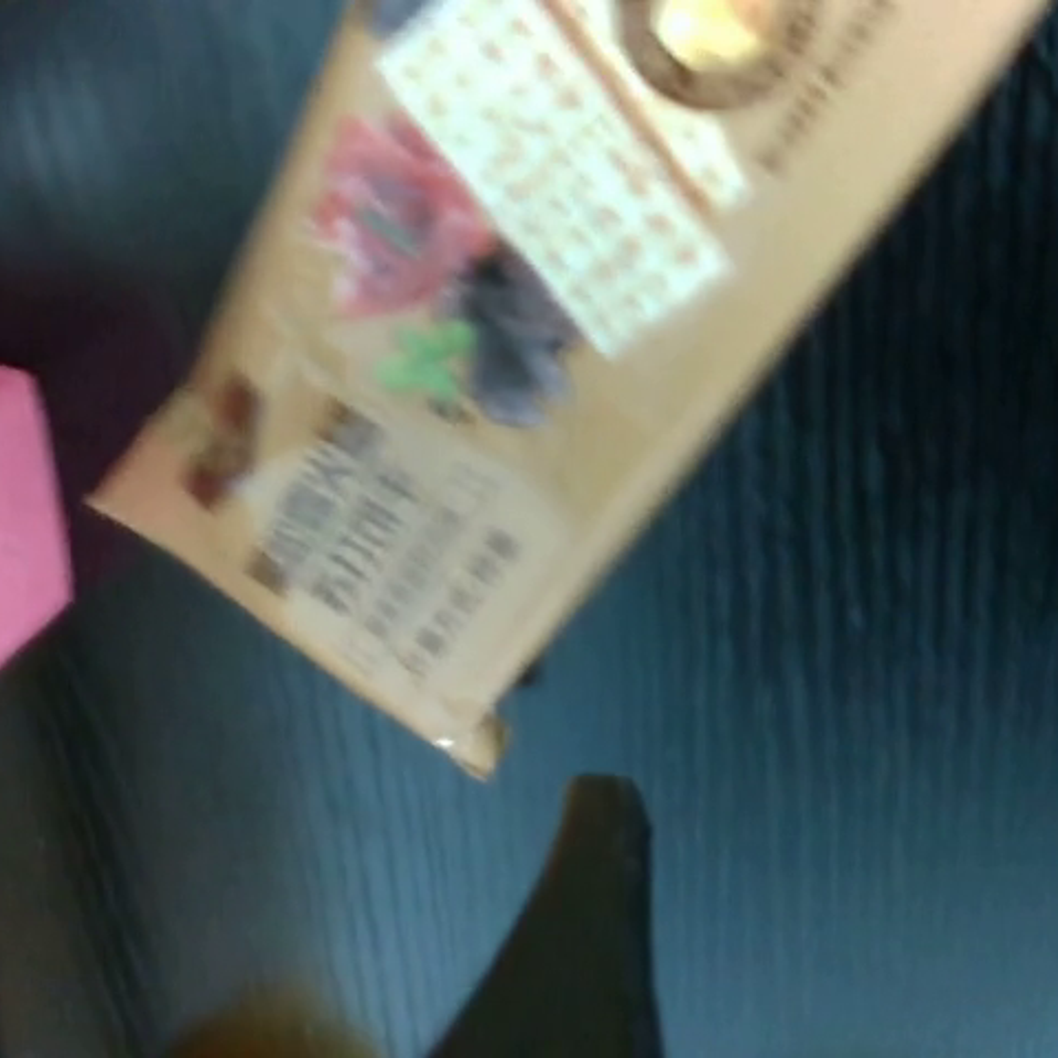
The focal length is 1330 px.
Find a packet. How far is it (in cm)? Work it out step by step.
Position in the image: (554, 221)
Endpoints: (325, 75), (752, 387)
Span in pixels = √((752 − 325)² + (387 − 75)²) = 529 px
Real span ≈ 5.1 cm
Distance from the camera = focal length × real span ÷ span in pixels = 1330 × 5.1 ÷ 529 = 12.8 cm
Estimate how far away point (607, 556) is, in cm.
14.6
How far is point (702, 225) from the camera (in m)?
0.123
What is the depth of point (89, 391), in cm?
19.4
